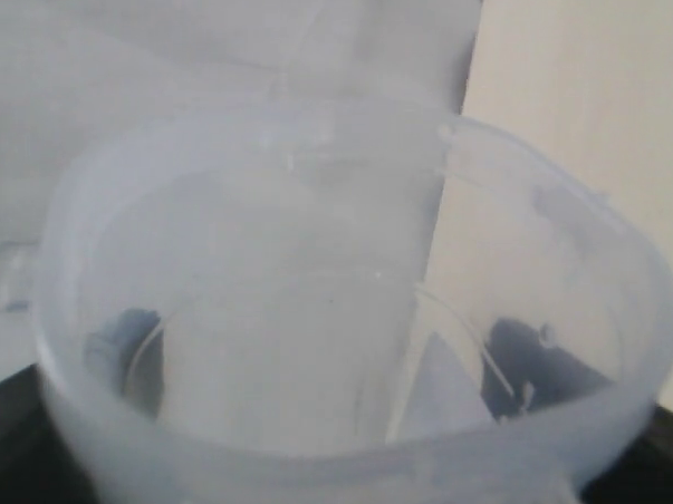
pixel [30, 147] depth from viewpoint = 36 cm
pixel [549, 34] depth value = 44 cm
farther from viewpoint pixel [601, 12] vs pixel [394, 11] = pixel [394, 11]
lens-to-pixel [594, 149] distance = 34 cm
